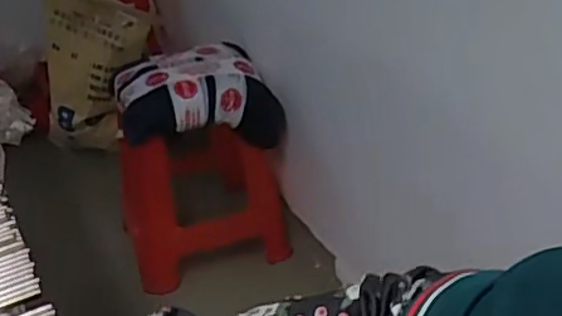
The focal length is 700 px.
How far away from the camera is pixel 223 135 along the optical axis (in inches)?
60.68

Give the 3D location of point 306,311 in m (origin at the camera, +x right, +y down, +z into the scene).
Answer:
(0.012, 0.081, 0.372)

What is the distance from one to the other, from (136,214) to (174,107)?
11.78 inches

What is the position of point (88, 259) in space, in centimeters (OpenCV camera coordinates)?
(-44.1, 23.3, 156.1)

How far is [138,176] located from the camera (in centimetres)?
156.0

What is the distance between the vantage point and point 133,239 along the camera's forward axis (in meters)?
1.67

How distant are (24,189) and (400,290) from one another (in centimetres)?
140.5

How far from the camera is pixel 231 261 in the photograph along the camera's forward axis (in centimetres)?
167.0

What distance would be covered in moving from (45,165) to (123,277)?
1.293ft

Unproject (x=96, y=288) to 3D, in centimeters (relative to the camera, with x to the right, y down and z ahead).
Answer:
(-42.0, 29.6, 154.6)

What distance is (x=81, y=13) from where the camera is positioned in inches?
80.18

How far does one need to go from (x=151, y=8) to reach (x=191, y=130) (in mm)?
671

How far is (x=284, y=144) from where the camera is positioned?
1633 millimetres

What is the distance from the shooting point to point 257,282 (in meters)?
1.73

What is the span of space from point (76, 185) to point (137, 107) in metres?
0.37

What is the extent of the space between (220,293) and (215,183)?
0.29m

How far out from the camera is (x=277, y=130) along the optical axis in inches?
62.68

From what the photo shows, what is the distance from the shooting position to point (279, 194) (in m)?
1.67
